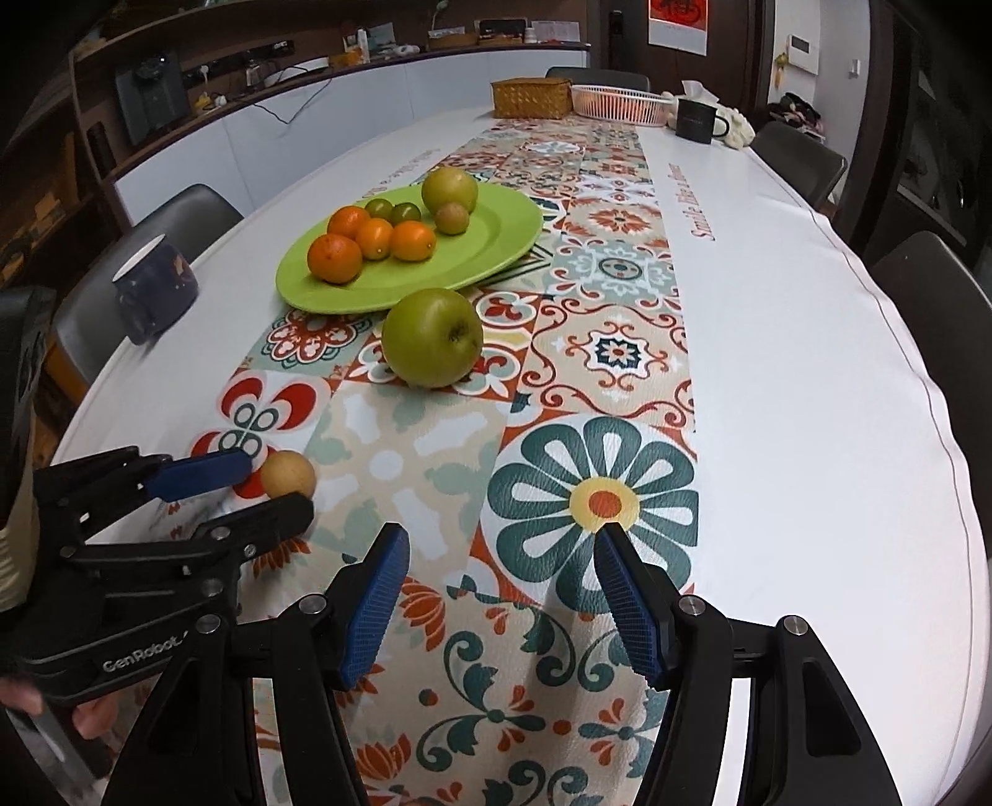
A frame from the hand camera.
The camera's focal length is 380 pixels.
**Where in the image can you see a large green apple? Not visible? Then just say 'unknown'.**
x=433, y=338

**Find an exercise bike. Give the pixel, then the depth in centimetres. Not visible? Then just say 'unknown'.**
unknown

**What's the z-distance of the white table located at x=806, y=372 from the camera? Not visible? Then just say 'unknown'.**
18.8 centimetres

